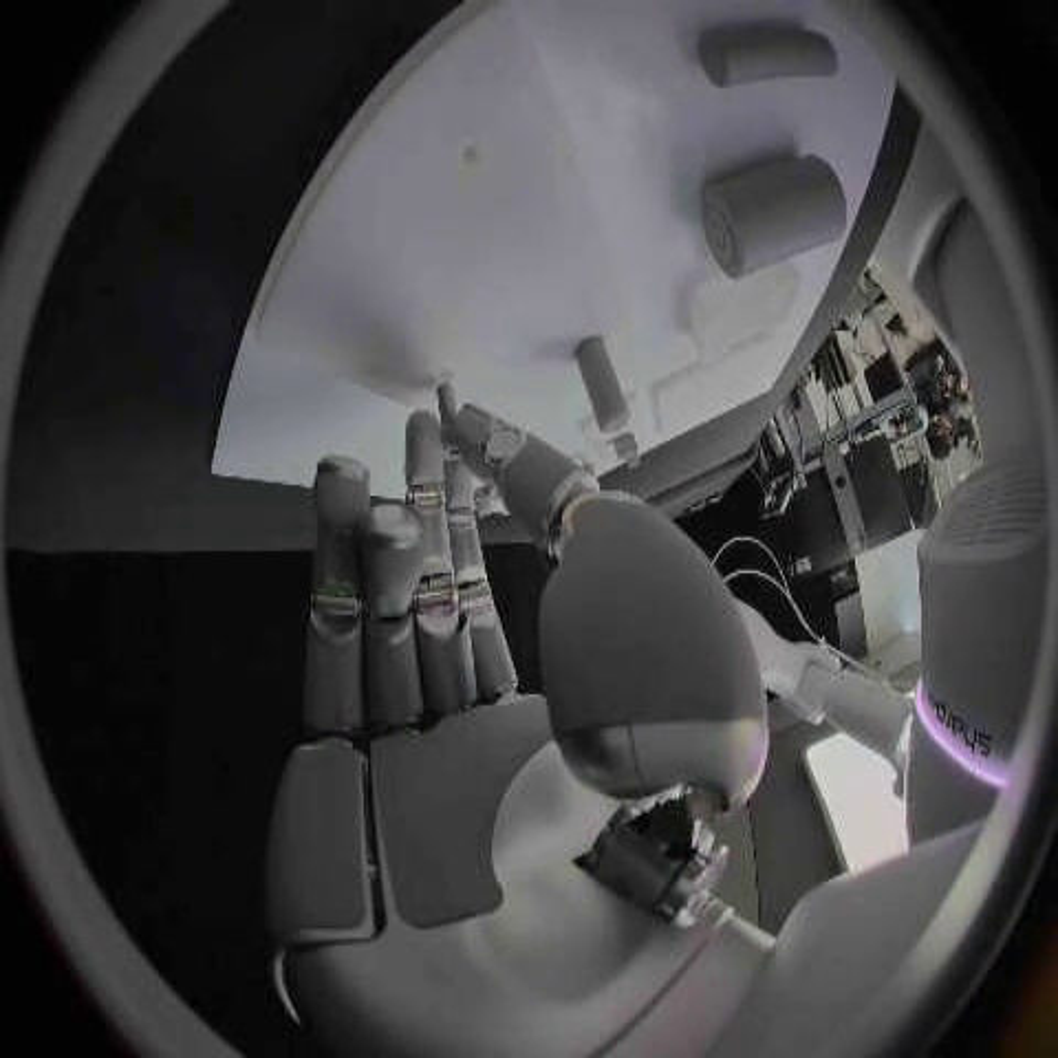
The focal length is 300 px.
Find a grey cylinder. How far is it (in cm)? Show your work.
Position in the image: (596, 369)
Opposite edges: (587, 341), (617, 431)
Size in pixels = √((617 - 587)² + (431 - 341)²) = 95 px
Real size ≈ 3.9 cm
Distance from the camera = focal length × real size / size in pixels = 300 × 3.9 / 95 = 12.3 cm
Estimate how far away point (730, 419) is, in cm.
35.5
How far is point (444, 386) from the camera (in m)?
0.123
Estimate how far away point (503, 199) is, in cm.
6.6
